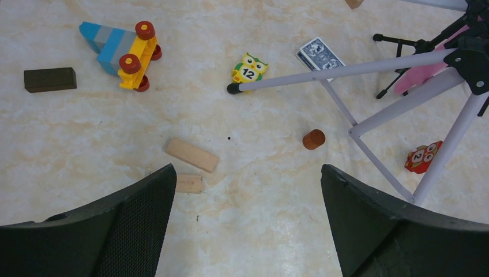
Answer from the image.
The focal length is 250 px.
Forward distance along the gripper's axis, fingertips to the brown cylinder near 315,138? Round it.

0.19 m from the fingertips.

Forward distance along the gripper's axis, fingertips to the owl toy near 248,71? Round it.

0.30 m from the fingertips.

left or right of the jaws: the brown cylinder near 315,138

Should be right.

